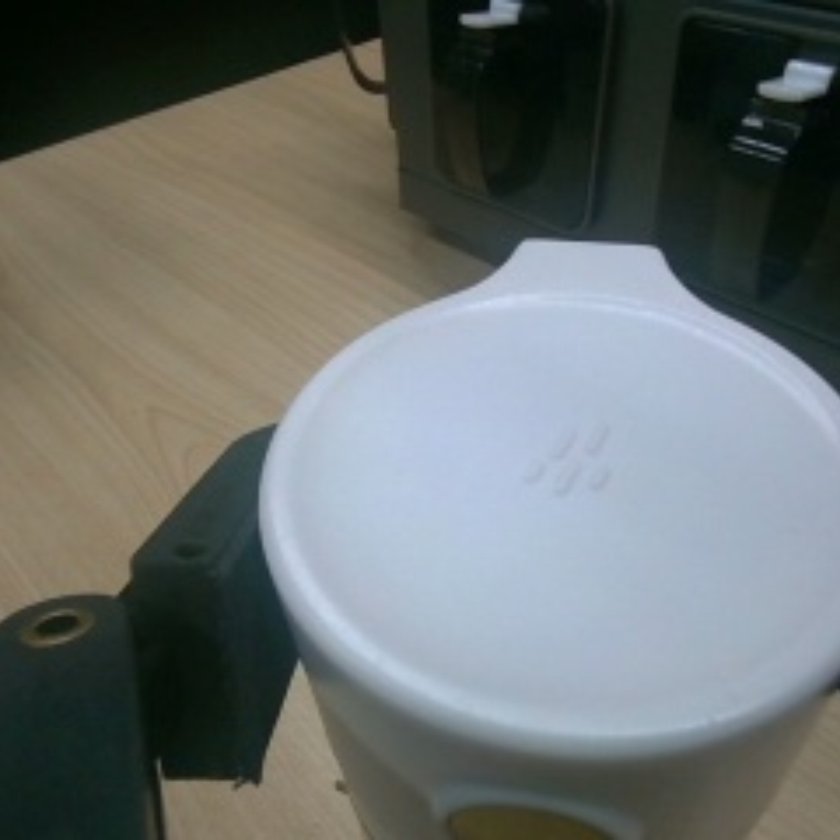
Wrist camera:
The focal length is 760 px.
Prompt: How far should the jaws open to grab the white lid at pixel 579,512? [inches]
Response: Approximately 2.3 in.

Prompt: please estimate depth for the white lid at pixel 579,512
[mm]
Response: Approximately 73 mm.

